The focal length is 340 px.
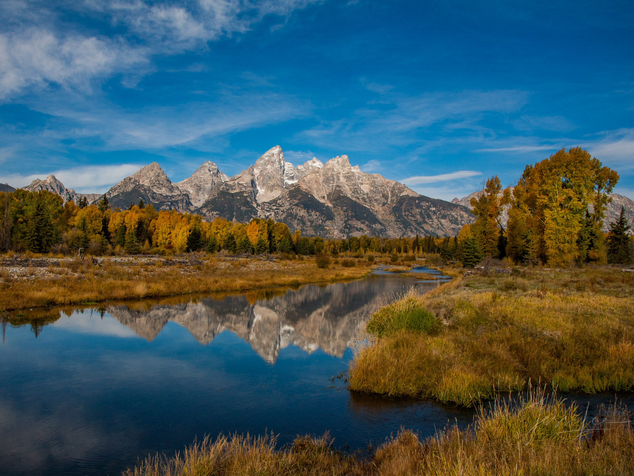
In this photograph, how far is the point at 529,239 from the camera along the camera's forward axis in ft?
131

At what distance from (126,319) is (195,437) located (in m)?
14.9

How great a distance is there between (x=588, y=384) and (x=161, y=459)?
10.2m

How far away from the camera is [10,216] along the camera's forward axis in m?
48.8

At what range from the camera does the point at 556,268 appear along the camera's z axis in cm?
3336

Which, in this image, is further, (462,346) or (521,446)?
(462,346)

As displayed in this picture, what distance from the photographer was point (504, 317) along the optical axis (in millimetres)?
13747

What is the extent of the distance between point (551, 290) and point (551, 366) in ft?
38.9

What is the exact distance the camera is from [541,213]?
37.5 meters

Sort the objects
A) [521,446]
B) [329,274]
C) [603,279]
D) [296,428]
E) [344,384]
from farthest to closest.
[329,274] → [603,279] → [344,384] → [296,428] → [521,446]

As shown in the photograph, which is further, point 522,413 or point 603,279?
point 603,279

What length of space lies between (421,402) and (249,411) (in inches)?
175

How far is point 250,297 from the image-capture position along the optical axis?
2989 centimetres

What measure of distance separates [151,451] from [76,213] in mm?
74860

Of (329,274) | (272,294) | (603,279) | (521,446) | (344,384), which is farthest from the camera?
(329,274)

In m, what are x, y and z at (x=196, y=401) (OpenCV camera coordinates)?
(-3.21, 4.40, 9.33)

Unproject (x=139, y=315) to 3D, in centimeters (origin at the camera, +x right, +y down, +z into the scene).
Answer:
(-1048, 461, 2073)

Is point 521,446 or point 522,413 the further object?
point 522,413

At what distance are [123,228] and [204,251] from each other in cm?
1640

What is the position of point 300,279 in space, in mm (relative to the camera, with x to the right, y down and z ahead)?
(-2003, 5253, 43049)

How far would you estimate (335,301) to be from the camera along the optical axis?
28523 millimetres

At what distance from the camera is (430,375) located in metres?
9.60

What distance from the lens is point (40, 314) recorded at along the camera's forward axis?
1933 cm
